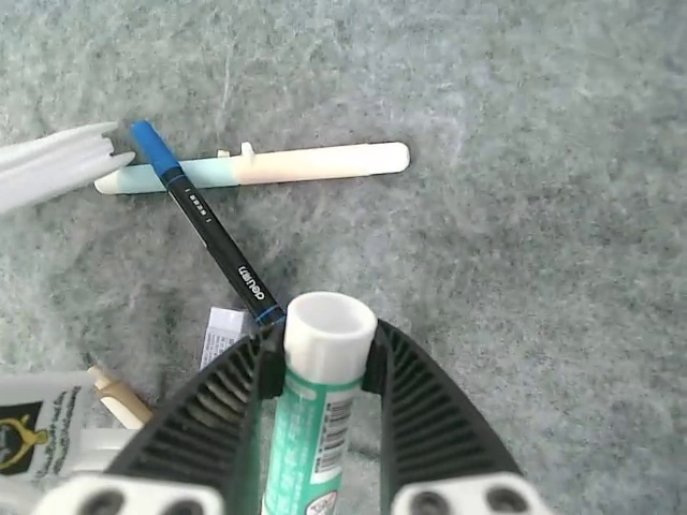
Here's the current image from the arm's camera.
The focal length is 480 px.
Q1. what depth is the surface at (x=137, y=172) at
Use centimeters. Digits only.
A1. 22.4

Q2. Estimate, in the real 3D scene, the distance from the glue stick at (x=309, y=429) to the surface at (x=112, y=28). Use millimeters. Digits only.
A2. 238

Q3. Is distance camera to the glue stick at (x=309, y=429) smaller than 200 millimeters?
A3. Yep

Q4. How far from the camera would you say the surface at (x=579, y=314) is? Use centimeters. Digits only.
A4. 17.1

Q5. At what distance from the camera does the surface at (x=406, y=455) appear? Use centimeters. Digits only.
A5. 8.8

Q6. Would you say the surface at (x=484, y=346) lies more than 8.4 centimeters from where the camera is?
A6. Yep

